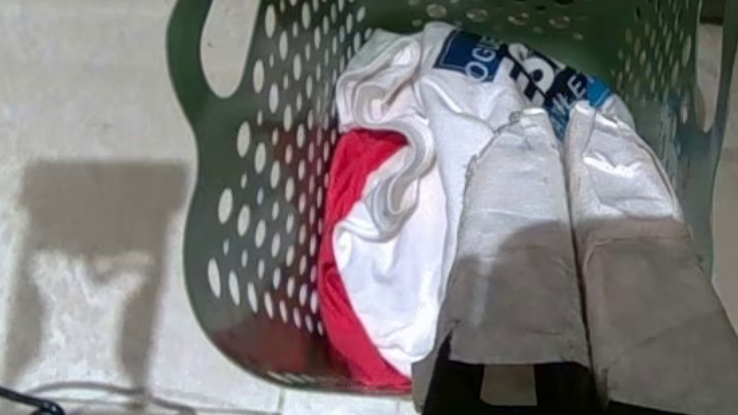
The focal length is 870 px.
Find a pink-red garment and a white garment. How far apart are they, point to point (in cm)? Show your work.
Pink-red garment: at (363, 150), depth: about 67.0 cm
White garment: at (435, 83), depth: about 64.9 cm
Difference in the image plane: about 7.6 cm
Depth difference = 67.0 - 64.9 = 2.1 cm
Straight-line distance = sqrt(difference in the image plane^2 + depth difference^2) = sqrt(7.6^2 + 2.1^2) = 7.9 cm
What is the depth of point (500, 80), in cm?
65.1
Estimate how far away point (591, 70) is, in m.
0.797
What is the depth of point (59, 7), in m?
0.842
